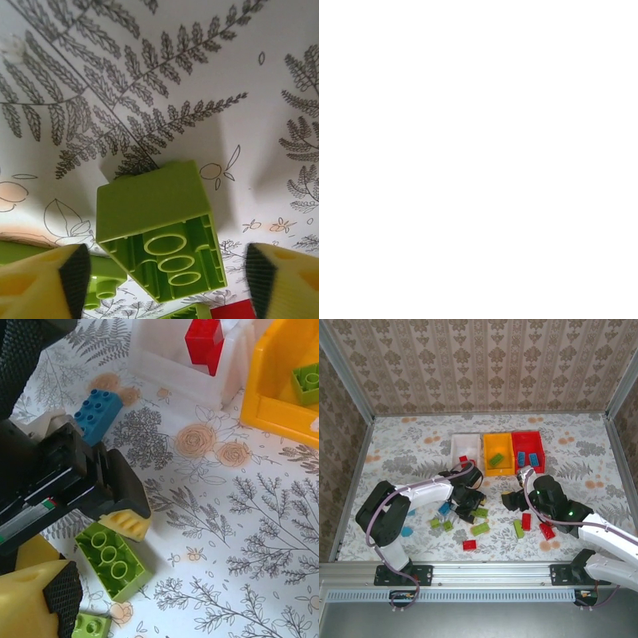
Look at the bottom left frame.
[request] In the direction the fingers point, how far is the red lego @ (205, 338) ahead of the jaws?
[reply] 286 millimeters in the pointing direction.
[request] to point at the red lego @ (205, 338) how must the gripper move in left right and up down
[reply] 6 millimeters right and 31 millimeters up in the tool frame.
